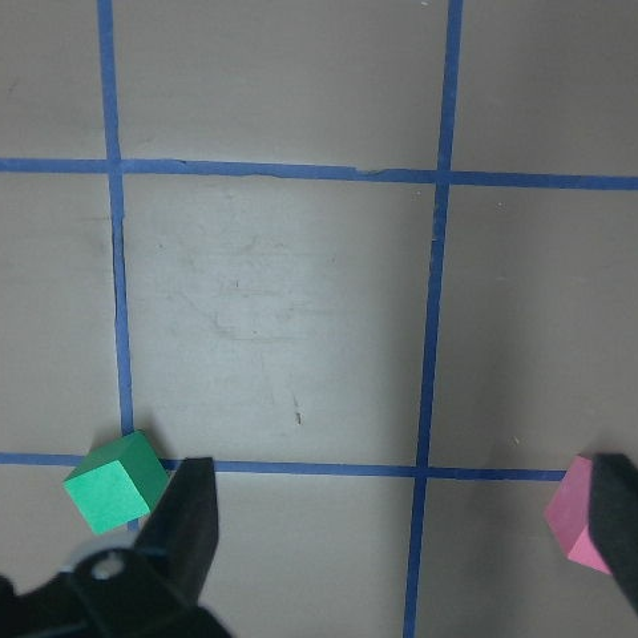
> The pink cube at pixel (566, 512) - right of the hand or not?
Yes.
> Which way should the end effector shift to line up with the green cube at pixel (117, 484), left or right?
Left.
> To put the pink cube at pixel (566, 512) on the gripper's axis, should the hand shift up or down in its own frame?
Down.
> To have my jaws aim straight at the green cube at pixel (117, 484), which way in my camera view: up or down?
Down.
